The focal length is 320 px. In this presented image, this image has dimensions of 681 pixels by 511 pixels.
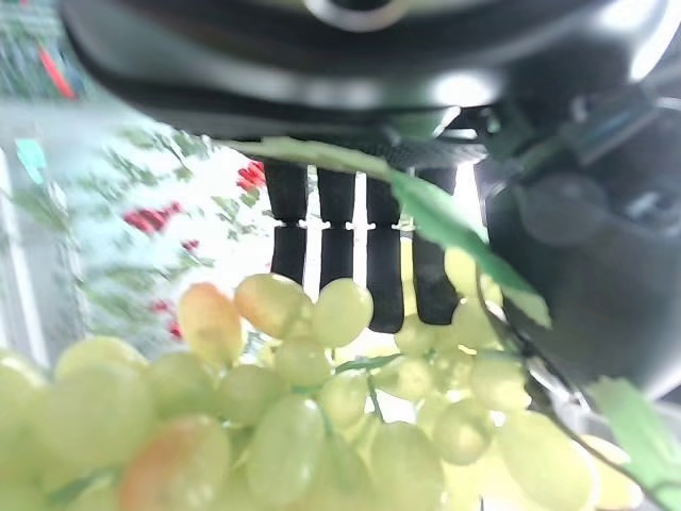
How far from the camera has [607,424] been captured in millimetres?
68

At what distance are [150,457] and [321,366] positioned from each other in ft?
0.14

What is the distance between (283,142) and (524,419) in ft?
0.29

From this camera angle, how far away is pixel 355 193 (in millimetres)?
109

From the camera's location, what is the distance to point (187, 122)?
0.06 metres

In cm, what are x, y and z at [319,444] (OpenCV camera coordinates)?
(-0.9, 4.3, 7.9)

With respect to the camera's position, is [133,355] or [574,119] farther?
[133,355]

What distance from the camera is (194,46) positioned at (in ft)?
0.15

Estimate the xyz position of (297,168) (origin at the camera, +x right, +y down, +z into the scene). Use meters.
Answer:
(-0.017, -0.028, 0.094)

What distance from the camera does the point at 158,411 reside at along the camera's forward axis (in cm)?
7.8

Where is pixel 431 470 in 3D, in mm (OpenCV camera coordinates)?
(19, 51, 80)

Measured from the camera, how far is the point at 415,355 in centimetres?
9.6

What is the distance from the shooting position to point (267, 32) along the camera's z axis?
4.4cm

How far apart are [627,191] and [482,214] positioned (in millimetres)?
29

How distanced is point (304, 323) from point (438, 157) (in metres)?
0.05

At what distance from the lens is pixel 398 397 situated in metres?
0.09

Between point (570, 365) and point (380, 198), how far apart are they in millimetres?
61

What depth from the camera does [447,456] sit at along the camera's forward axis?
0.08 metres

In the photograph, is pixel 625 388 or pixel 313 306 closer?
pixel 625 388

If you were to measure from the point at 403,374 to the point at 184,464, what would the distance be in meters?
0.06
